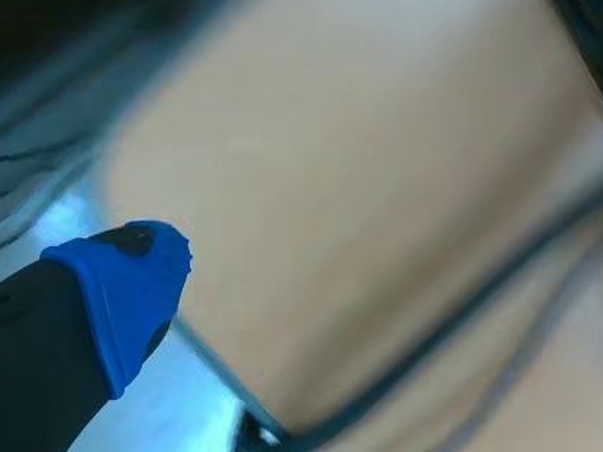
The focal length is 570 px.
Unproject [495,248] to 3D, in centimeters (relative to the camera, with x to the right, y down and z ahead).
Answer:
(10.1, 1.2, 28.8)

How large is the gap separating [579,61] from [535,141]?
0.04m

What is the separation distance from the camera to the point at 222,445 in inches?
42.12

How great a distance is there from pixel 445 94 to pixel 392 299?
0.11 m

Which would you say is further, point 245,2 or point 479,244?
point 479,244

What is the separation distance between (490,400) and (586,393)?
57 mm

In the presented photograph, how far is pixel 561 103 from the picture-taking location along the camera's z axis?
27.5 centimetres

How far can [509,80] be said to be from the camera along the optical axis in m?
0.27

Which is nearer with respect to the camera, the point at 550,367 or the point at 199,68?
the point at 199,68

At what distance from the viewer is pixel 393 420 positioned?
0.31 m

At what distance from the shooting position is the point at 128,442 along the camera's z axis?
1062 mm

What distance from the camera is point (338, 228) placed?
28.3cm

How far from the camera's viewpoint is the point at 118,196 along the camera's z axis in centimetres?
27.6

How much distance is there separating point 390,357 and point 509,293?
7.2cm

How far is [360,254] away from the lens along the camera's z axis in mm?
286

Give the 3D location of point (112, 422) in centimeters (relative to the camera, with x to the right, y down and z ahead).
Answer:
(-33.4, 35.1, 105.2)

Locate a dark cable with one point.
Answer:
[371,404]

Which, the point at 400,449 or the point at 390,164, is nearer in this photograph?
the point at 390,164
